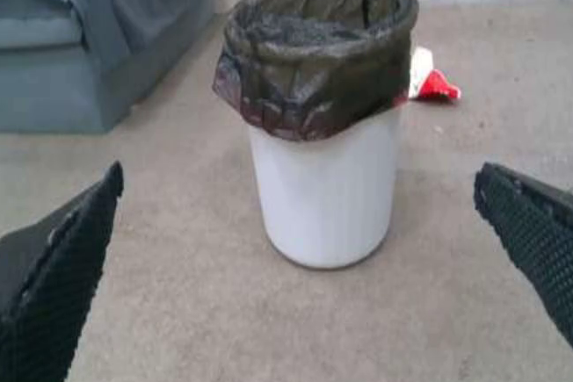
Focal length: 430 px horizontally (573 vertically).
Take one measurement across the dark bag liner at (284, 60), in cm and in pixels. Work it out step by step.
Actual size ≈ 24.1 cm
Edges: (217, 66), (409, 51)
Size in the image = √((409 - 217)² + (66 - 51)²) = 193 px
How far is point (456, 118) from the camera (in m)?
0.858
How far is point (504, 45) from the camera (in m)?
1.111
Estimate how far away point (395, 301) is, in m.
0.530
